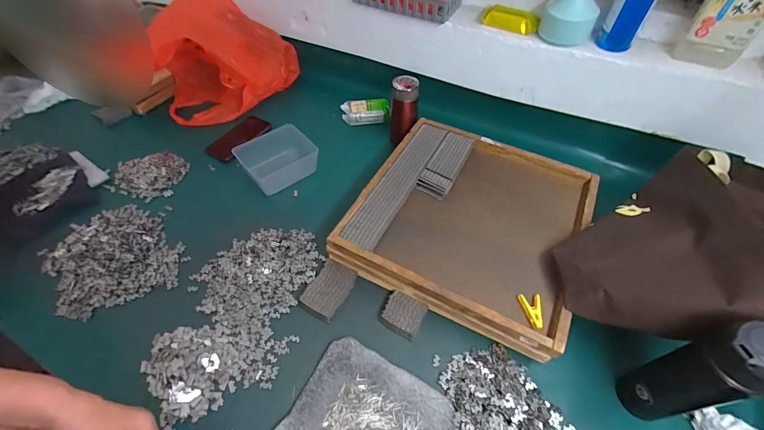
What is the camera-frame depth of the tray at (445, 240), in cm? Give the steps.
Edges: (331, 231), (566, 343)
Physical size across the line of sight ≈ 50.5 cm
Size in the image = √((566 - 331)² + (343 - 231)²) = 260 px
Focal length ≈ 340 px
Distance from the camera = focal length · physical size / size in the image = 340 · 50.5 / 260 = 66.0 cm
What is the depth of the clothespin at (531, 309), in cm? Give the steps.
Edges: (535, 293), (538, 329)
Physical size across the line of sight ≈ 5.6 cm
Size in the image = √((538 - 535)² + (329 - 293)²) = 36 px
Distance from the camera = focal length · physical size / size in the image = 340 · 5.6 / 36 = 52.9 cm
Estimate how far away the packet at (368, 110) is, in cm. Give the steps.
Edges: (341, 115), (389, 111)
Physical size across the line of sight ≈ 12.7 cm
Size in the image = √((389 - 341)² + (115 - 111)²) = 48 px
Distance from the camera = focal length · physical size / size in the image = 340 · 12.7 / 48 = 90.0 cm
